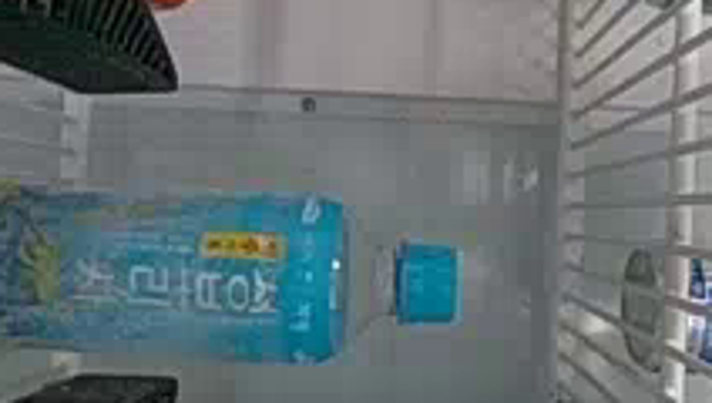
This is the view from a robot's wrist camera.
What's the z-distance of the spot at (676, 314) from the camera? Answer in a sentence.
The spot at (676, 314) sits about 9.4 inches away.

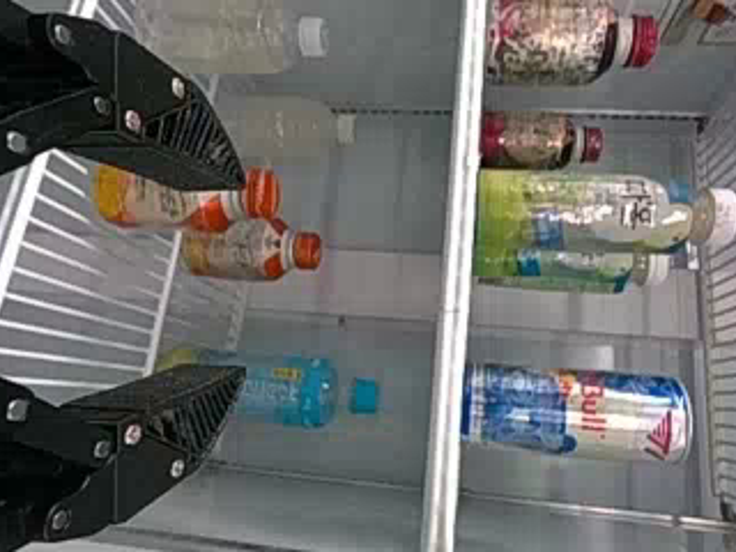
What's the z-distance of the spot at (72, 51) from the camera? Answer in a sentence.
The spot at (72, 51) sits about 4.4 inches away.

